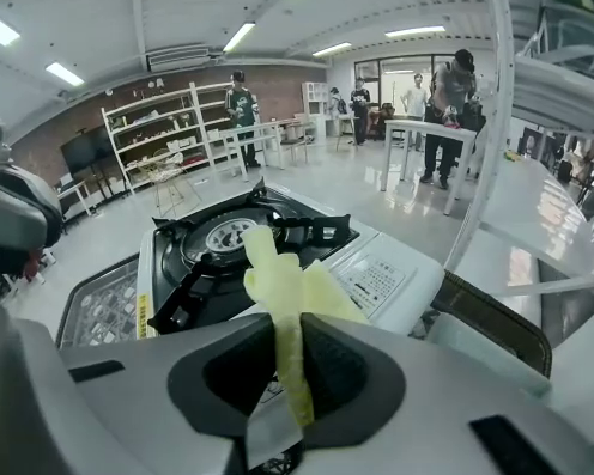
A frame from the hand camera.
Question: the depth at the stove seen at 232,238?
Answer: 8.9 in.

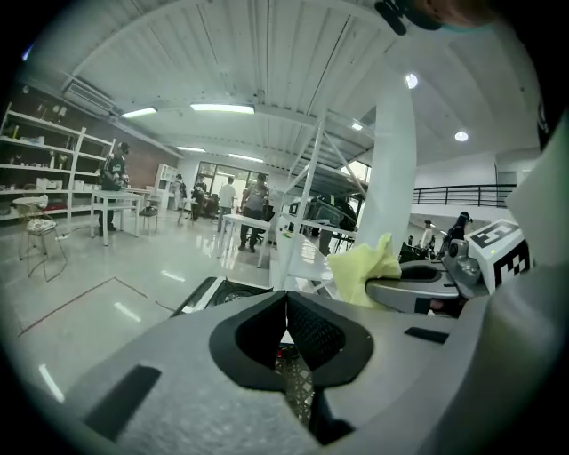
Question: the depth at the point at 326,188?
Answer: 61.5 in.

